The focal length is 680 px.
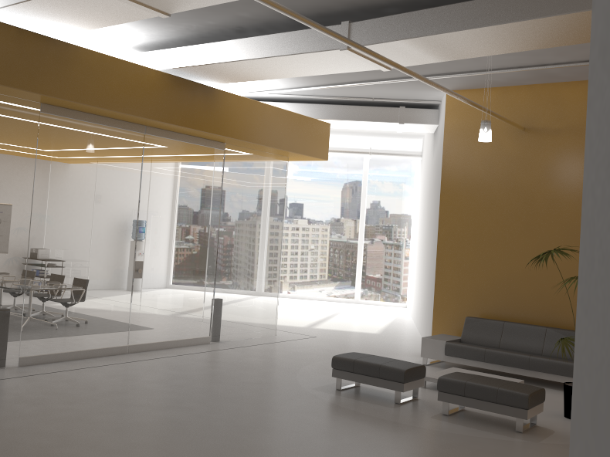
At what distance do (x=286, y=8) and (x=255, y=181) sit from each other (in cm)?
618

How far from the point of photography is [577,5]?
629 centimetres

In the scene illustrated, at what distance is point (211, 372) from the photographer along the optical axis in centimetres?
894

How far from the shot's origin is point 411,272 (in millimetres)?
18665

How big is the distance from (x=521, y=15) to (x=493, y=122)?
188 inches

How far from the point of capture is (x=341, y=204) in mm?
19976

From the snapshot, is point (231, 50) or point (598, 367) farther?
point (231, 50)

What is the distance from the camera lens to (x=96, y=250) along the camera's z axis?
9.25m

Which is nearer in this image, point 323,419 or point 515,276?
point 323,419

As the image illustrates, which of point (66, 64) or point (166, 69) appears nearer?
point (66, 64)

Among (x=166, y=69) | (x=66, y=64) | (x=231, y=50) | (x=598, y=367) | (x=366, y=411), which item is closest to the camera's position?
(x=598, y=367)

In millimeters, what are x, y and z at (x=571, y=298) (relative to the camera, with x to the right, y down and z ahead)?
(3990, 1042, 10425)

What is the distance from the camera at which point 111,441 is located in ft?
19.2

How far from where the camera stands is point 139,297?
9905 mm

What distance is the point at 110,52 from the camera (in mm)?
10141

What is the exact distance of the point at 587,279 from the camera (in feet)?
11.6

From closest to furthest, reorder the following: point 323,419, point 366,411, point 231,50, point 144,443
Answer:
1. point 144,443
2. point 323,419
3. point 366,411
4. point 231,50

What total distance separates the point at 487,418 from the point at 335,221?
12.6m

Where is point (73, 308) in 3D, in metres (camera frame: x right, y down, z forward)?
(-3.06, 1.06, 9.00)

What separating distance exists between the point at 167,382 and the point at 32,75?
3.93 meters

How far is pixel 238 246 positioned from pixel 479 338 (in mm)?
4157

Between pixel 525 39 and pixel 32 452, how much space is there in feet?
19.9

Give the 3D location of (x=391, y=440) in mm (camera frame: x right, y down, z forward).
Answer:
(805, 1985, 6524)
